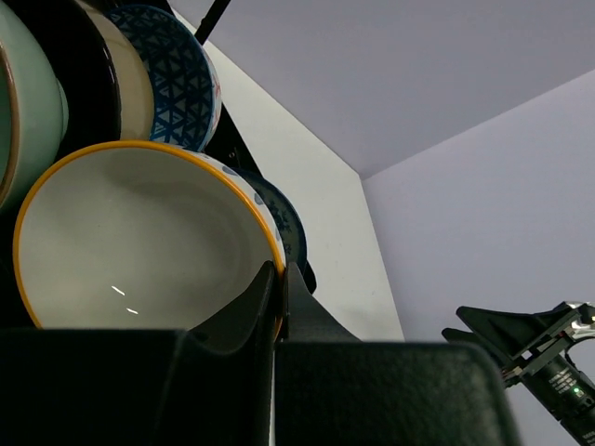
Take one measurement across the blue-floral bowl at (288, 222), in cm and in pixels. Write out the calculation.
Actual span ≈ 7.4 cm
Edge pixels: (255, 174), (306, 262)
Apparent span = √((306 − 255)² + (262 − 174)²) = 102 px
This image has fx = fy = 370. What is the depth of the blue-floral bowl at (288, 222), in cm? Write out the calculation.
Depth = focal length × actual span / apparent span = 370 × 7.4 / 102 = 26.8 cm
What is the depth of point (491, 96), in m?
0.820
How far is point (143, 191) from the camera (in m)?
0.160
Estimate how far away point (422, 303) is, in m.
0.865
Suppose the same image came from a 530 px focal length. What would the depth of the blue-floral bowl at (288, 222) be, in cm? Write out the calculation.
Depth = focal length × actual span / apparent span = 530 × 7.4 / 102 = 38.5 cm
